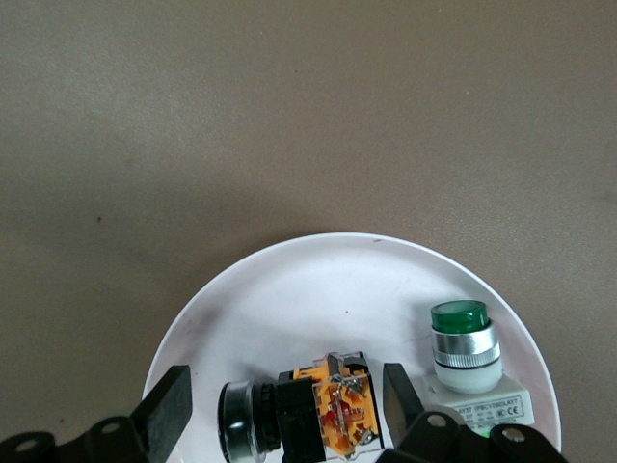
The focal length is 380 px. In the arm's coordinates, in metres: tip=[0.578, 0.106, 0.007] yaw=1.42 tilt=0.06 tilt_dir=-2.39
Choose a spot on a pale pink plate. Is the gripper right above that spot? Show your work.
Pale pink plate: at (290, 290)
Where the gripper would land: (288, 377)
Gap right in the picture ≈ 0.001 m
Gap up in the picture ≈ 0.036 m
Picture right, in the arm's axes = (cos(yaw), sin(yaw)) = (cos(1.42), sin(1.42)) = (0.150, 0.989)
Picture up, in the arm's axes = (-sin(yaw), cos(yaw)) = (-0.989, 0.150)
Move = gap right * picture right + gap up * picture up = 0.001 * (0.150, 0.989) + 0.036 * (-0.989, 0.150) = (-0.035, 0.006) m
New position = tip + move = (0.578, 0.106) + (-0.035, 0.006) = (0.543, 0.112) m
Distance to move = sqrt((-0.035)^2 + 0.006^2) = 0.036 m
Lined up (within 0.02 m)? 0.036 >= 0.02, so no
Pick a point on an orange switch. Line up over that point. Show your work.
Orange switch: at (323, 416)
Where the gripper would land: (288, 377)
Gap right in the picture ≈ 0.016 m
Gap up in the picture ≈ -0.010 m
Picture right, in the arm's axes = (cos(yaw), sin(yaw)) = (cos(1.42), sin(1.42)) = (0.150, 0.989)
Picture up, in the arm's axes = (-sin(yaw), cos(yaw)) = (-0.989, 0.150)
Move = gap right * picture right + gap up * picture up = 0.016 * (0.150, 0.989) + (-0.010) * (-0.989, 0.150) = (0.012, 0.014) m
New position = tip + move = (0.578, 0.106) + (0.012, 0.014) = (0.590, 0.120) m
Distance to move = sqrt(0.012^2 + 0.014^2) = 0.018 m
Lined up to begin with (within 0.02 m)? 0.018 < 0.02, so yes
